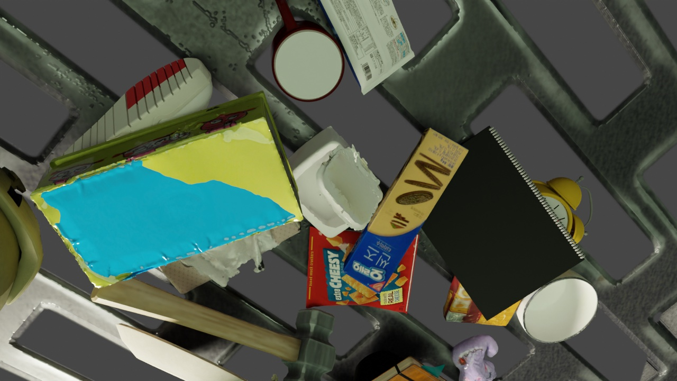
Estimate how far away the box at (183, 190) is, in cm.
47.6
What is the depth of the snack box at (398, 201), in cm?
59.9
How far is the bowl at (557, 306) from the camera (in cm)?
71.7
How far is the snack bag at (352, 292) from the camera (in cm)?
66.6
